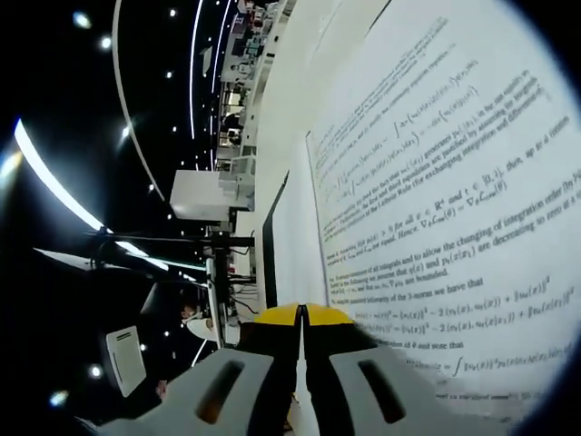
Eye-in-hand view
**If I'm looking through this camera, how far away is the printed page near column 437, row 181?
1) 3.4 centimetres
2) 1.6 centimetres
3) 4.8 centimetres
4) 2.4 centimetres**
3) 4.8 centimetres

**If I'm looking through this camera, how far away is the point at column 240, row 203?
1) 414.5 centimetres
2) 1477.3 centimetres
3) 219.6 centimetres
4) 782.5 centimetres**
1) 414.5 centimetres

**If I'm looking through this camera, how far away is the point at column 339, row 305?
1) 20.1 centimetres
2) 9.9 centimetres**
2) 9.9 centimetres

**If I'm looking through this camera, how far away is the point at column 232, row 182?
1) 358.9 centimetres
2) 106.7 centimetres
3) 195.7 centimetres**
1) 358.9 centimetres

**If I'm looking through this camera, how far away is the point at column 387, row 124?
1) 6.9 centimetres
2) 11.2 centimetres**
1) 6.9 centimetres

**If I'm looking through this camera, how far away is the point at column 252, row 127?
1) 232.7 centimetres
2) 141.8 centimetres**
1) 232.7 centimetres

